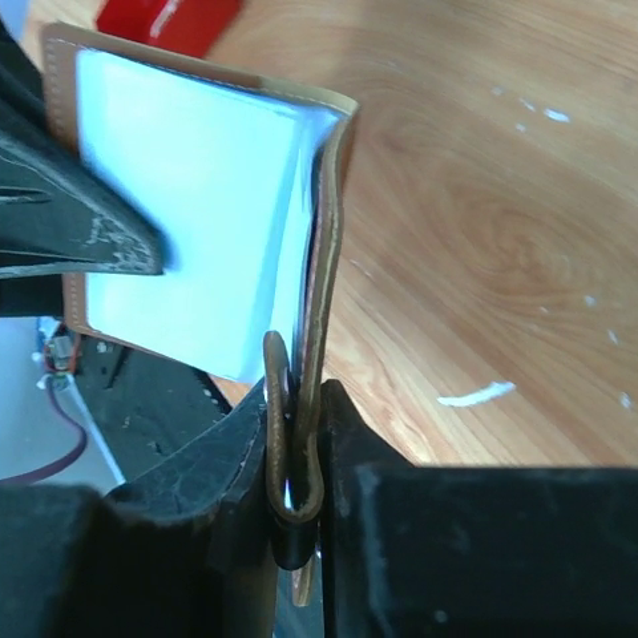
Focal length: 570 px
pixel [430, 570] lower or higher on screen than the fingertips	lower
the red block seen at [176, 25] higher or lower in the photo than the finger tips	higher
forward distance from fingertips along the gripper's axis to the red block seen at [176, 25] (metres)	0.24
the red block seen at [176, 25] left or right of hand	left
